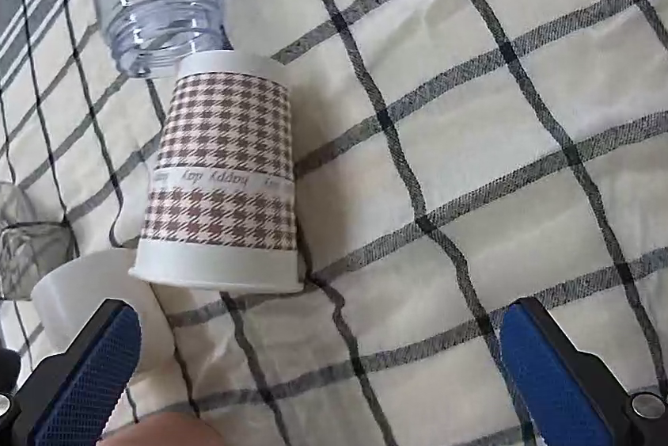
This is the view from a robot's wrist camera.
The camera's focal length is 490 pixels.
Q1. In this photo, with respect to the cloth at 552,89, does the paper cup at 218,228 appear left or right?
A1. left

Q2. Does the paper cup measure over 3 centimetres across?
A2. yes

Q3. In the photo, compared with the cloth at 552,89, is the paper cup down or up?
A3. down

